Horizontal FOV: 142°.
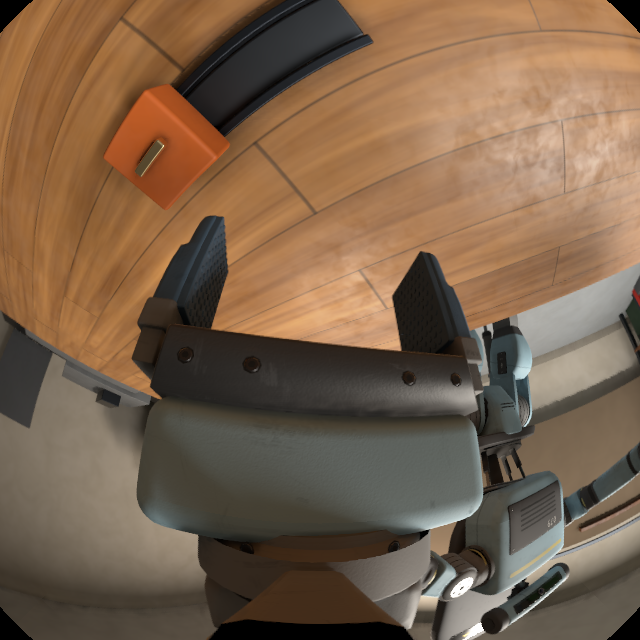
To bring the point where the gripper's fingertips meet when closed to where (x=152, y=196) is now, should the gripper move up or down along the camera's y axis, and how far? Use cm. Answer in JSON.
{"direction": "up", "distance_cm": 8.1}

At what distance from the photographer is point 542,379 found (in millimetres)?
2490

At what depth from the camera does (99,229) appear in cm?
27.3

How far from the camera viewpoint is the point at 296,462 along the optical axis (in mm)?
51

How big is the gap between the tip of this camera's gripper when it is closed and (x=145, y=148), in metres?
0.178

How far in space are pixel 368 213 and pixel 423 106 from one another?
14.1cm

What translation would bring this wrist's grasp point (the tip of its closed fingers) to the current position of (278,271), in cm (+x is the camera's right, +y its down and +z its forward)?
(-6.0, -3.9, 23.8)

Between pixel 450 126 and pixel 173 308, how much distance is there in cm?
28.1

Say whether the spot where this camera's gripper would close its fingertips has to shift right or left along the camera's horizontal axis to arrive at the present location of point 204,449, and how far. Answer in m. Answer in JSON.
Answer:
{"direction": "left", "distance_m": 0.025}

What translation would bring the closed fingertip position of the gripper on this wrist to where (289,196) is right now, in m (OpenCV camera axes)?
(-0.034, -0.107, 0.138)

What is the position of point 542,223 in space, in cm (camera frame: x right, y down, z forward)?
(32.1, -13.9, 25.8)

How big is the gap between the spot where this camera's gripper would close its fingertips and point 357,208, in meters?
0.185

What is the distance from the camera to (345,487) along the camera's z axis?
0.162 feet

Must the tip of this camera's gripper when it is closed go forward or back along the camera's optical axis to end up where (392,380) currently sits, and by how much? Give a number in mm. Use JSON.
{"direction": "back", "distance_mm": 60}

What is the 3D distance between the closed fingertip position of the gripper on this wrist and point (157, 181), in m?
0.172

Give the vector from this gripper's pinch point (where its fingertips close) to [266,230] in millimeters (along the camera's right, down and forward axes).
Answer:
(-66, -81, 177)

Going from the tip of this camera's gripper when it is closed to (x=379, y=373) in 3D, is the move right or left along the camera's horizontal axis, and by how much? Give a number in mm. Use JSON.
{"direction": "right", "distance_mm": 16}

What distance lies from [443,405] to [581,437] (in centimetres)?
373.1

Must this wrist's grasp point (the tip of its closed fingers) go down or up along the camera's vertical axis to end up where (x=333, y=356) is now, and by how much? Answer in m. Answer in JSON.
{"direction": "down", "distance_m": 0.040}

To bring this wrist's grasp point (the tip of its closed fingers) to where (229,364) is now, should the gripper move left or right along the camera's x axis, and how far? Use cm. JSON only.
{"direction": "left", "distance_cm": 2.2}
